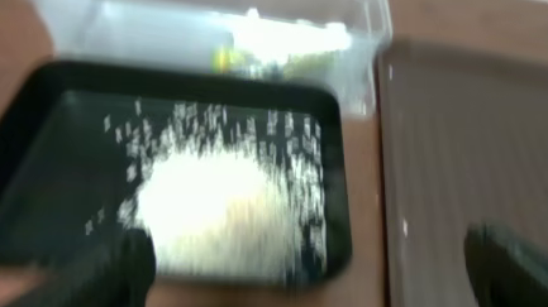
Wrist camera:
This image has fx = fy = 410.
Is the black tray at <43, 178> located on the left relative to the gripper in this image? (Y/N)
Y

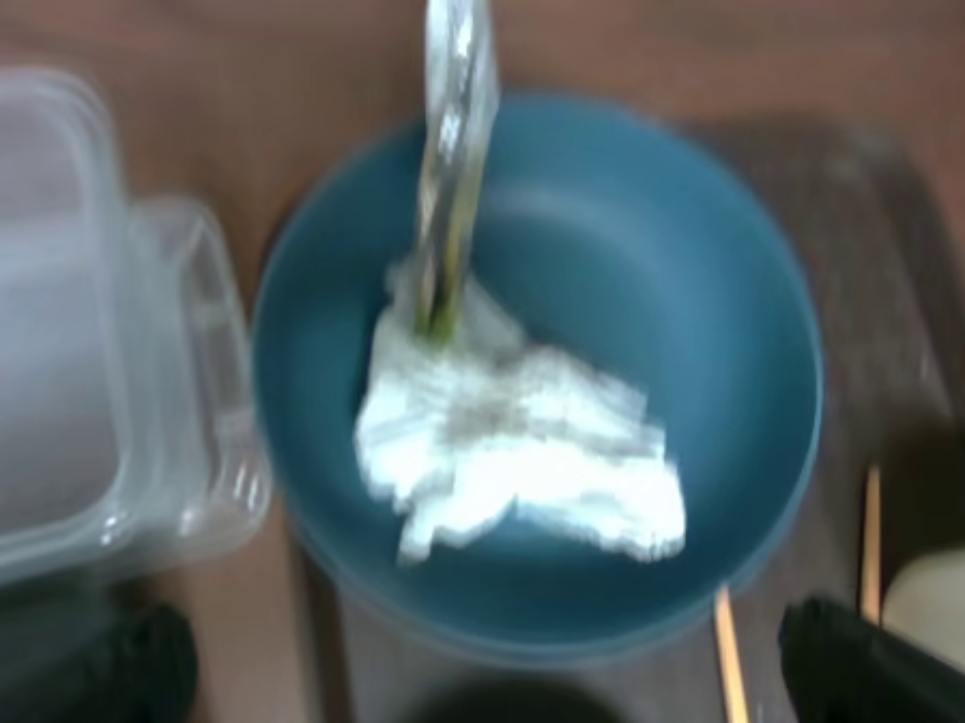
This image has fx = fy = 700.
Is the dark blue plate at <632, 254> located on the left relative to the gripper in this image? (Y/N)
N

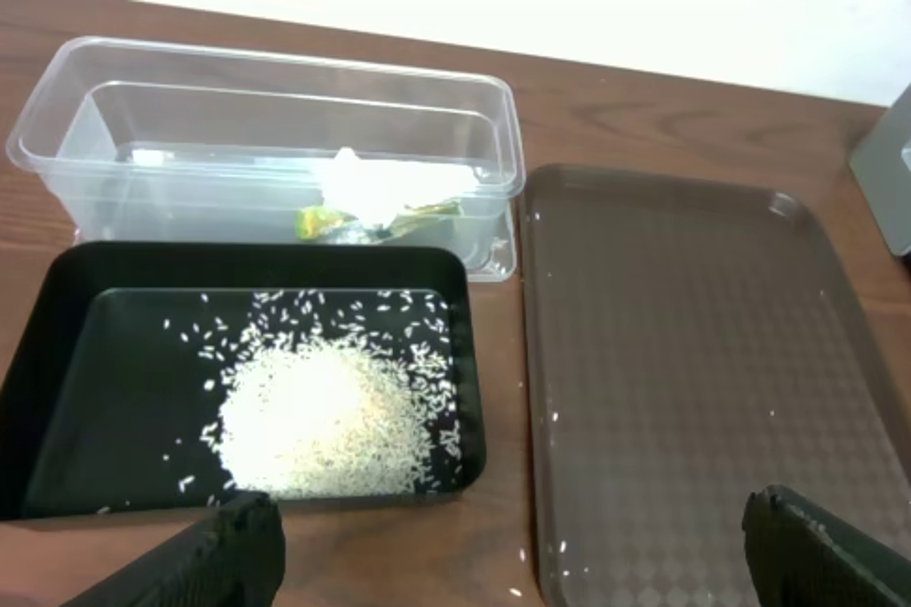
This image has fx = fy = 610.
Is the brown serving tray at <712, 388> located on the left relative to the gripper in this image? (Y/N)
N

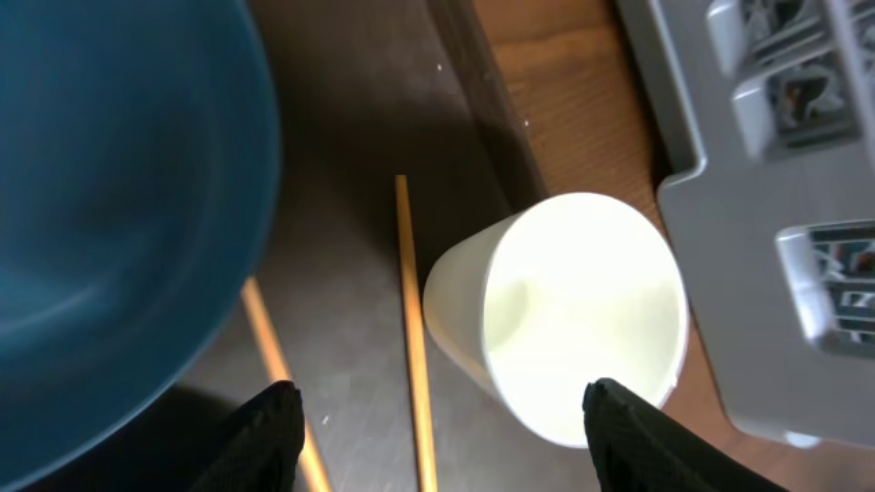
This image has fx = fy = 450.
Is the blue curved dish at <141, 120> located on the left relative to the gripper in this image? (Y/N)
Y

